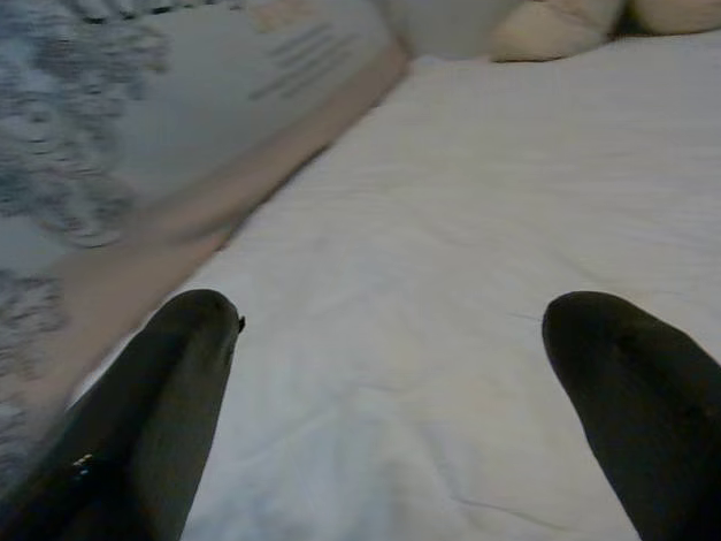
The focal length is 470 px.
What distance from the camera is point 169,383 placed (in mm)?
67

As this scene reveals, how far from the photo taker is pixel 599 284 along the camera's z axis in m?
0.354

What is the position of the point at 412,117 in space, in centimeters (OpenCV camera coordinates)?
(9.2, -27.0, 82.6)

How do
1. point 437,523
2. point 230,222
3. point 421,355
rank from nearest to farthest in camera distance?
point 437,523 → point 421,355 → point 230,222

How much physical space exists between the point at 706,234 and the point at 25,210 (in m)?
0.582

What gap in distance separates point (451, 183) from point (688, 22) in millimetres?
699

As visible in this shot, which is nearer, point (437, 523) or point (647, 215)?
point (437, 523)

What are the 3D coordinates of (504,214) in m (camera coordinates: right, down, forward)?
(0.147, -0.057, 0.477)

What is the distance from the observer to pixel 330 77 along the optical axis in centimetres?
83.8

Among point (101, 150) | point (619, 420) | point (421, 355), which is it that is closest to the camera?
point (619, 420)

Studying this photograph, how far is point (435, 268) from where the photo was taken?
422mm

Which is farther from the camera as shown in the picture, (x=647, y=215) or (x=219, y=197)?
(x=219, y=197)

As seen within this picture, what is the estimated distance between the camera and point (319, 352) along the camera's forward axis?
1.182 feet

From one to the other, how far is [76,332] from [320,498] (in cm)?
28.3

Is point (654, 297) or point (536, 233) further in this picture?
point (536, 233)

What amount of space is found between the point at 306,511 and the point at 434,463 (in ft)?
0.252

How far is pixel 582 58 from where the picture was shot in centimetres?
90.5

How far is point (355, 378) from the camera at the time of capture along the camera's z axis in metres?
0.327

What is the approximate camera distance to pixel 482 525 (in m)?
0.231

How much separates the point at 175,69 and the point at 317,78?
306 millimetres

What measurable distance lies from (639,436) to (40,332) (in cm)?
45.2

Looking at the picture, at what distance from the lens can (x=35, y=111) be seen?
0.426 m

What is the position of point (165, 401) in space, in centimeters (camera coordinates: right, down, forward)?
(-2.7, 1.8, 6.5)
